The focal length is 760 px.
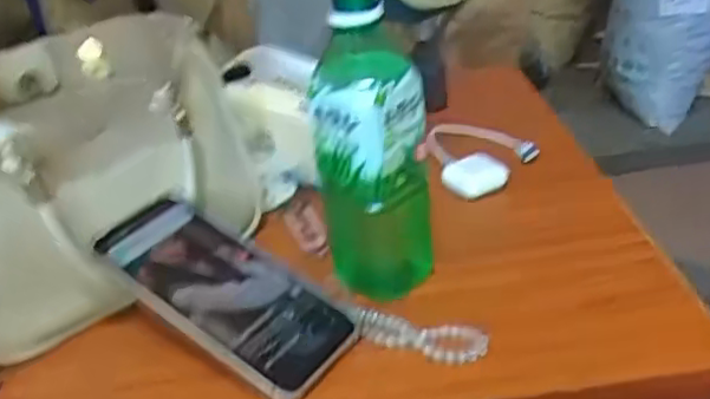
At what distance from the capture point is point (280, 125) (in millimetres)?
645

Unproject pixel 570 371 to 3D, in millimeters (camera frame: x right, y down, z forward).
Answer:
(124, 99, 433)

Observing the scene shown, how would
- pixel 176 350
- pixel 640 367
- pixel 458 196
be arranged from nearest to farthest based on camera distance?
1. pixel 640 367
2. pixel 176 350
3. pixel 458 196

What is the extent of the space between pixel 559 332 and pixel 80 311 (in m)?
0.30

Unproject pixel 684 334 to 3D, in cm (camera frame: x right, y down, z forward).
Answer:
(19.1, 7.9, 43.6)

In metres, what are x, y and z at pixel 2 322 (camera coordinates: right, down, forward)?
(-0.218, 0.077, 0.465)

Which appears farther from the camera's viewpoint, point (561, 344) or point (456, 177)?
point (456, 177)

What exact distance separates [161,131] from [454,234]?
22.2cm

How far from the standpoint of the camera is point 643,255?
515mm

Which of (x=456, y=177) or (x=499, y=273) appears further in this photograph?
(x=456, y=177)

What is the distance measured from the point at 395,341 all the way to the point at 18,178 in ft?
0.79

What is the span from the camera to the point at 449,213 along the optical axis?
1.908 ft

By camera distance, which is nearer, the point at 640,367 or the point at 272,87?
the point at 640,367

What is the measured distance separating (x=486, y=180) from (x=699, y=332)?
0.21 metres

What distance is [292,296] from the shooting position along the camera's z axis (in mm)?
477

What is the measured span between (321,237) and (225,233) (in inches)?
3.26

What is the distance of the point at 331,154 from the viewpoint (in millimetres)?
461

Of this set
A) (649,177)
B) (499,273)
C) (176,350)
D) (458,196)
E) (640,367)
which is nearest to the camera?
(640,367)

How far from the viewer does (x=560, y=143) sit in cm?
65.6

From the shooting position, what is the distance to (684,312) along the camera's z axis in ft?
1.48

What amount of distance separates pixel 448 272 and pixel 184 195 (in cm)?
19.0

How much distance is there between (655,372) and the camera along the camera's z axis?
1.382ft

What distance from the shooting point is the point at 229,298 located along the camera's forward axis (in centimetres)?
46.4
